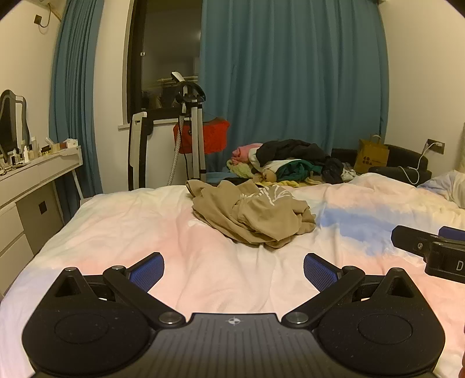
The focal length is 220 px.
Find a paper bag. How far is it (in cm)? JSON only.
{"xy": [373, 154], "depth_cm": 147.8}
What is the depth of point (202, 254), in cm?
36.3
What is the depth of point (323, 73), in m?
1.483
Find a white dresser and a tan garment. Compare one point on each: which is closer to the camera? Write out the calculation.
White dresser: pixel (55, 163), depth ≈ 106.9 cm
Tan garment: pixel (250, 214), depth ≈ 45.3 cm
Comparison: 45.3 < 106.9
Closer to the camera: tan garment
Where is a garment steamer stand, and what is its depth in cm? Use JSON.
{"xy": [141, 128], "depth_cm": 106.7}
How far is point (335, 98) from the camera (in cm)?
152.6
